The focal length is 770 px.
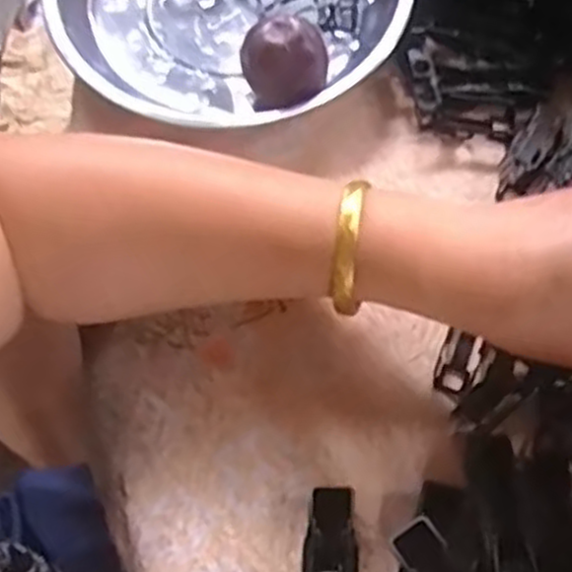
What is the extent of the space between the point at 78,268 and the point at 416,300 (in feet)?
0.462

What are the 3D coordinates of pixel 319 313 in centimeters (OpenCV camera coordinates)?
(1.6, 1.3, 35.4)

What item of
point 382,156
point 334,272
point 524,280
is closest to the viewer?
point 524,280

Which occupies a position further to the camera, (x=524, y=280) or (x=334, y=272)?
(x=334, y=272)

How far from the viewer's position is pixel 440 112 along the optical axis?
1.290 feet

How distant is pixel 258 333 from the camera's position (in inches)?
14.09

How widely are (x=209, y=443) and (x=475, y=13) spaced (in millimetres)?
256

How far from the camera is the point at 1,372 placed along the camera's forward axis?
0.943m

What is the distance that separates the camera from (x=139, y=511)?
0.330m

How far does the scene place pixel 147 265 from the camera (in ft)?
1.068

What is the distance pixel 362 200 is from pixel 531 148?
12.2 cm

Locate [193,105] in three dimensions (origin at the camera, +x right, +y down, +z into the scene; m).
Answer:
(-0.046, -0.092, 0.402)

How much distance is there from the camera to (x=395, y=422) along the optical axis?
338mm

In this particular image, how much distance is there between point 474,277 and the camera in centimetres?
27.6

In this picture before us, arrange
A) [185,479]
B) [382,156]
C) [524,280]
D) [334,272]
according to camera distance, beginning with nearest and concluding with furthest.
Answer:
[524,280], [334,272], [185,479], [382,156]

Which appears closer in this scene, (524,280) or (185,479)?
(524,280)

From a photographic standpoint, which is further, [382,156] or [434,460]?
[382,156]

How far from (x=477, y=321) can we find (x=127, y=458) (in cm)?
16.3

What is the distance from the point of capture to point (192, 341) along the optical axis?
1.180ft

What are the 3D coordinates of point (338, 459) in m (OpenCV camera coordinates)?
(0.024, 0.076, 0.331)

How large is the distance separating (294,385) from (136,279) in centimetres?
8.3

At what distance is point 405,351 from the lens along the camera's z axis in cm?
35.2

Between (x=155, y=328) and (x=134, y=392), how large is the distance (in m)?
0.032
